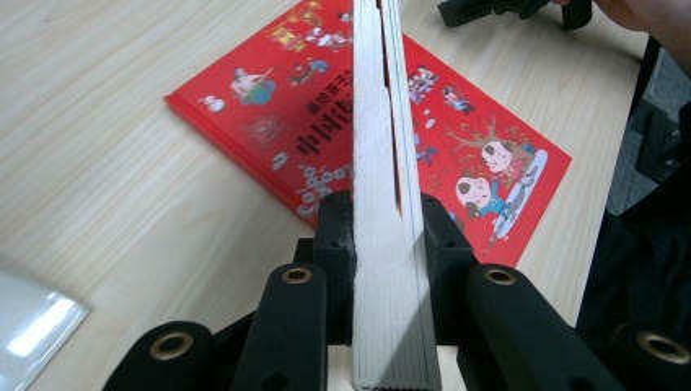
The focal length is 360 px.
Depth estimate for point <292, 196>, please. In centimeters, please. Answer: It's 22.1 cm away.
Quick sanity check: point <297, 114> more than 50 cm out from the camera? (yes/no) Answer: no
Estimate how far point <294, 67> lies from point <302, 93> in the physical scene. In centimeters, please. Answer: Looks like 2.3 cm.
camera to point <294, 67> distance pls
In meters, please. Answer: Approximately 0.256 m.
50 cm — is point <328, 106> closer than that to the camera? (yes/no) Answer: yes
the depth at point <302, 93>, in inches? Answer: I'd estimate 9.8 in.
